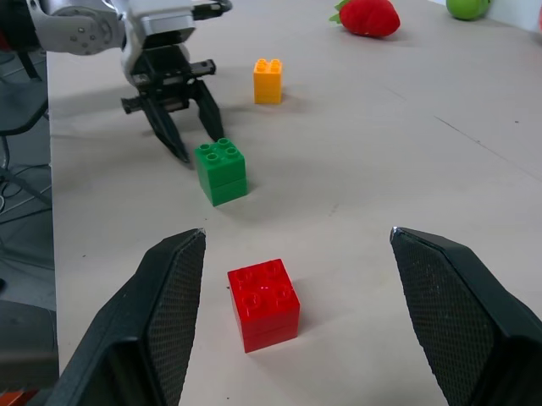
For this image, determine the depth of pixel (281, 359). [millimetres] Pixel (281, 359) sits about 191 millimetres away.
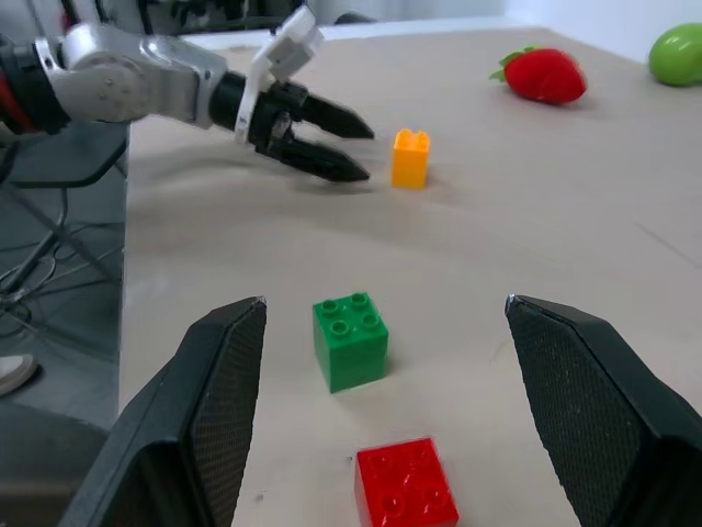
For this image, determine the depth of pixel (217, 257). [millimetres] Pixel (217, 257) sits about 316 millimetres away.
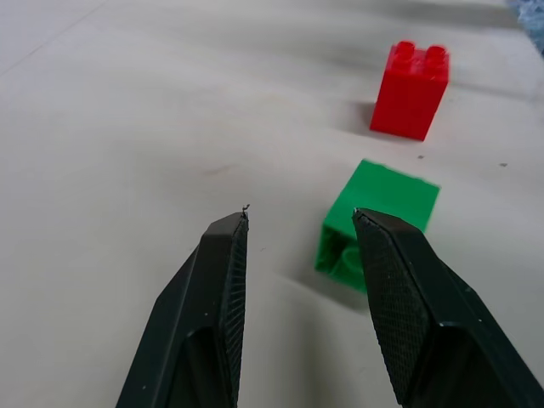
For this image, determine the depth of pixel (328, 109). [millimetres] Pixel (328, 109) sits about 202 millimetres away.
